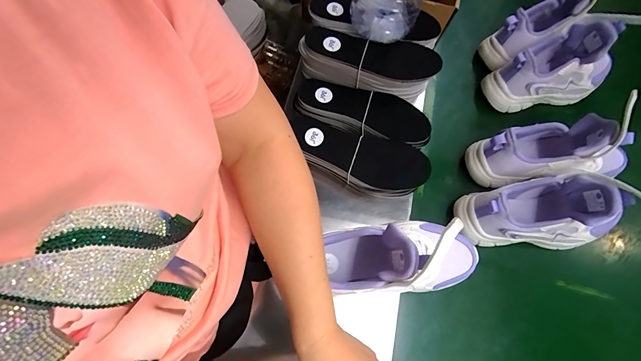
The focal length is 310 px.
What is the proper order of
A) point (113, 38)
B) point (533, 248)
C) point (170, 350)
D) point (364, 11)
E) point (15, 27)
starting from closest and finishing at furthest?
point (15, 27), point (113, 38), point (170, 350), point (364, 11), point (533, 248)

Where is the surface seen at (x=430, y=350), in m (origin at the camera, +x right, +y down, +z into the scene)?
(0.157, 0.241, 0.434)

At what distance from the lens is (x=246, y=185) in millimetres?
273

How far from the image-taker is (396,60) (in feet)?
1.536

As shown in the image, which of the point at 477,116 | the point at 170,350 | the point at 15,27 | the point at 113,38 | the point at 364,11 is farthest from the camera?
the point at 477,116

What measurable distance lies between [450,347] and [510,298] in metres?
0.128

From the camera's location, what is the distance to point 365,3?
0.442 metres

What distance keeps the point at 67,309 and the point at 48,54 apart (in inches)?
4.78

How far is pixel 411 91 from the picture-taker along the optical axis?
490 mm

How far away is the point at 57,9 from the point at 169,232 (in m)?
0.116

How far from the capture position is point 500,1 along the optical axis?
0.742m

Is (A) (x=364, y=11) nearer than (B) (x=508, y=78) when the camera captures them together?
Yes

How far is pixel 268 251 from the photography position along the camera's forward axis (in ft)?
0.924

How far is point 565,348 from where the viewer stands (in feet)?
1.496

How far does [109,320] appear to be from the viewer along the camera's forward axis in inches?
6.73

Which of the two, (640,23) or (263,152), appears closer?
(263,152)

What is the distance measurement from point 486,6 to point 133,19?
81.0 cm

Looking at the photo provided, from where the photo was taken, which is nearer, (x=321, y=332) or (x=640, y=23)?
(x=321, y=332)

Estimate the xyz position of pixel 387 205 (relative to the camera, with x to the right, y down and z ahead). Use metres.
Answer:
(0.106, 0.039, 0.483)

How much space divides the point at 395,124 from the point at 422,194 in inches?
5.25

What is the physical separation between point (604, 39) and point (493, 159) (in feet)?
0.843

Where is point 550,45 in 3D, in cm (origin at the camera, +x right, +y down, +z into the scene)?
(39.6, -23.1, 52.6)

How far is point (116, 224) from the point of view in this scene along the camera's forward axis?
0.158m
